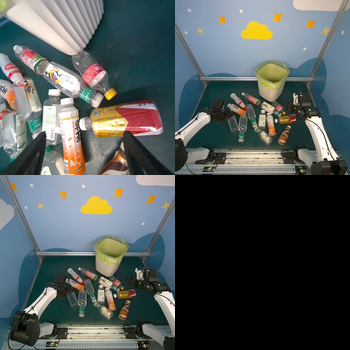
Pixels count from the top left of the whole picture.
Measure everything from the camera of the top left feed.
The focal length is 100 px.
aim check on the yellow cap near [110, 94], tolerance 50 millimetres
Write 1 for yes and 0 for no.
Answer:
0
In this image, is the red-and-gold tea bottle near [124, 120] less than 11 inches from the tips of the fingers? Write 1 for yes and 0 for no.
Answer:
1
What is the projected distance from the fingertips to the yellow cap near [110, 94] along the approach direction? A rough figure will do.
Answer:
About 6 inches along the axis.
